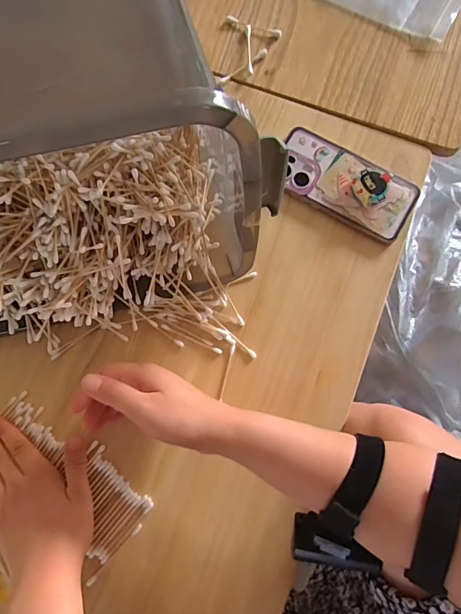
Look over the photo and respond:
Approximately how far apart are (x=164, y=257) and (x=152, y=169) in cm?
8.5

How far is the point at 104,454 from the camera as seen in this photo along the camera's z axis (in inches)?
15.83

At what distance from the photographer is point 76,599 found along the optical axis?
0.320 meters

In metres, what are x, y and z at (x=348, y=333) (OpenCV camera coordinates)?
(0.128, 0.028, 0.426)

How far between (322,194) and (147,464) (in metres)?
0.346

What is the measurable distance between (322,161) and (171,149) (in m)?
0.177

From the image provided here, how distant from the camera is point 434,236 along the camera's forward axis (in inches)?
32.21

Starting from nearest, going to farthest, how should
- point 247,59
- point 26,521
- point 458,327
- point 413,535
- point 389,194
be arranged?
point 413,535 < point 26,521 < point 389,194 < point 247,59 < point 458,327

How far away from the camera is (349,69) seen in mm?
487

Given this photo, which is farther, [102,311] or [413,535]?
[102,311]

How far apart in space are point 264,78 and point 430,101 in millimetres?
202

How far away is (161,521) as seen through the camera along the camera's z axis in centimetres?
39.3

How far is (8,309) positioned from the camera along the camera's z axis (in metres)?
0.406

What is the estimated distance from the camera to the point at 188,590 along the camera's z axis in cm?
38.2

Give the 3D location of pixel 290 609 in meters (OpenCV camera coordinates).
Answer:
(0.095, 0.483, 0.629)

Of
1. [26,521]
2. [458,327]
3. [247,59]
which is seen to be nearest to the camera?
[26,521]

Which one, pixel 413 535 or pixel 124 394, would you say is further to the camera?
pixel 124 394

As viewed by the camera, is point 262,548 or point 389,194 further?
point 389,194

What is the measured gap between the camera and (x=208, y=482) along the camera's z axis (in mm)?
398

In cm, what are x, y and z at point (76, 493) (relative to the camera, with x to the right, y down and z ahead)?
(-14.3, 17.3, 36.5)

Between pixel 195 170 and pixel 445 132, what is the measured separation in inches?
12.11

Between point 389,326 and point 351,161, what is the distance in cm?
37.3

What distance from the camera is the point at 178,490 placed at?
0.398m
